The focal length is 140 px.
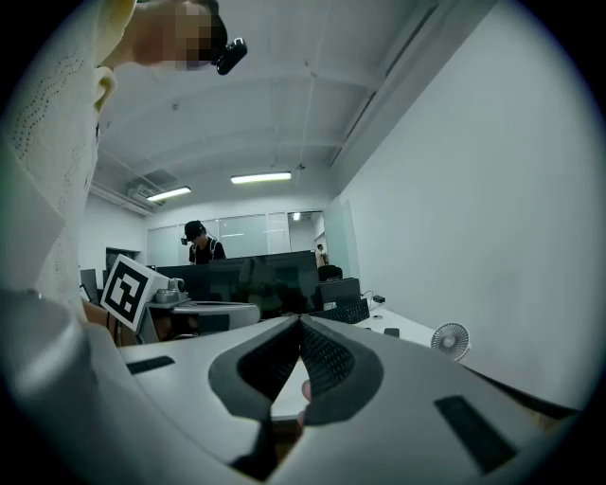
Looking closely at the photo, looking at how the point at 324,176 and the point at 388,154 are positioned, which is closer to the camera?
the point at 388,154

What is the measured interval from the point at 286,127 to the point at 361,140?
4.779 ft

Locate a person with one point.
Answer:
(202, 243)

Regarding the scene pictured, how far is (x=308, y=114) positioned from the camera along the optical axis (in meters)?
1.546

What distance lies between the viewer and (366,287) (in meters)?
2.200

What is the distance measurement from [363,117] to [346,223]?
1.994 m

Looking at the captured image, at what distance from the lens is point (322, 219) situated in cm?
359.0

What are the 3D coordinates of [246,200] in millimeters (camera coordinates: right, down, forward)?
(-1314, -1037, 3163)

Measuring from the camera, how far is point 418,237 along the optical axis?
3.934 feet

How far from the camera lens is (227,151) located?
2.321 meters

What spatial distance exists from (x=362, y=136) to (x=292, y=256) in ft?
8.995

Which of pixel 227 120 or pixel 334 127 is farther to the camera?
pixel 334 127

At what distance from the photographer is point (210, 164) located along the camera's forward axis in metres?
2.731

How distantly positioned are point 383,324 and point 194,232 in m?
1.663

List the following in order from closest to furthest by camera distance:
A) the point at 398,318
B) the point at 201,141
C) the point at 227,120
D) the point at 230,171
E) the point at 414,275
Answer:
the point at 398,318 < the point at 414,275 < the point at 227,120 < the point at 201,141 < the point at 230,171

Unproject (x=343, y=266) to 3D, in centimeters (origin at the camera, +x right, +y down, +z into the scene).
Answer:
(84.9, 46.7, 288.1)

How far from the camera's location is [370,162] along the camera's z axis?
6.057 feet

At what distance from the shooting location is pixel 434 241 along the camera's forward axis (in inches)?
39.78
